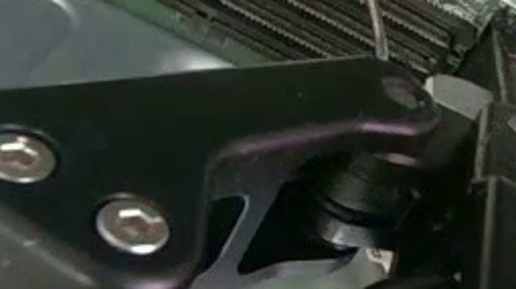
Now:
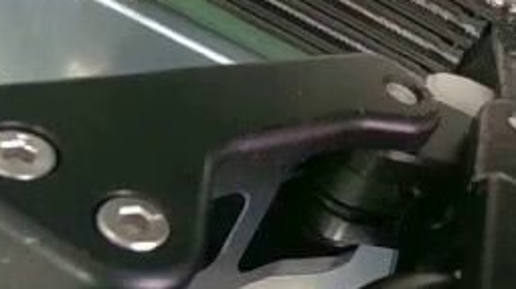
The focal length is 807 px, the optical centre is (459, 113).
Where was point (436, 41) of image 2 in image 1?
out of view
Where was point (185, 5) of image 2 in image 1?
out of view
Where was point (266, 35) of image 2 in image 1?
out of view
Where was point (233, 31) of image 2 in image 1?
out of view
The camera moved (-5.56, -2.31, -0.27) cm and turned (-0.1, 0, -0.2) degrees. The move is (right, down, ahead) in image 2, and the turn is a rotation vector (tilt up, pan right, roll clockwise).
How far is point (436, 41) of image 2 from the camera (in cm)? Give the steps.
Same point in image 1: out of view, so can't triangulate
Depth ≈ 21.1 cm
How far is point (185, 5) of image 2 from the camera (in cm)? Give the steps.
Same point in image 1: out of view, so can't triangulate
Depth ≈ 20.8 cm
